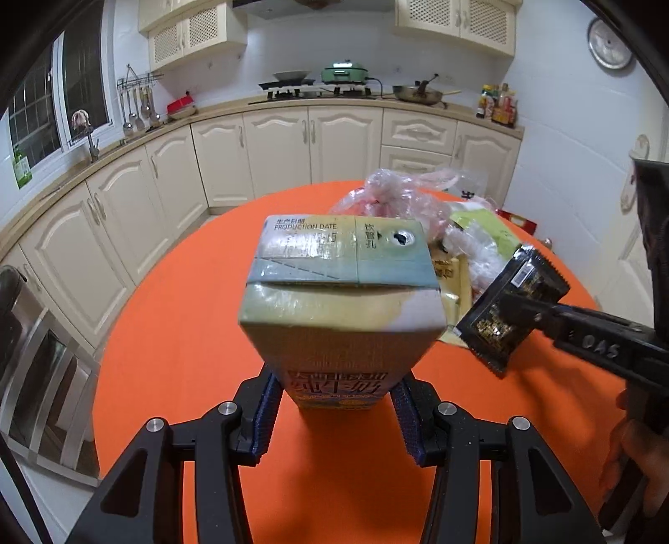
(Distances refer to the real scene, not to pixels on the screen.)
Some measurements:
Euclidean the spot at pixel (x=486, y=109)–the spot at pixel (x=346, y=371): 176.0 cm
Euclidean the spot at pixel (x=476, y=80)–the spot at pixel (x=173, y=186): 217.7 cm
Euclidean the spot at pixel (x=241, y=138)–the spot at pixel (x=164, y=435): 181.4 cm
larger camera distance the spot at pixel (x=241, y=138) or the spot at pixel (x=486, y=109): the spot at pixel (x=241, y=138)
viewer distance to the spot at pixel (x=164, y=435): 6.2 cm
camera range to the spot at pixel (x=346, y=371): 8.6 cm
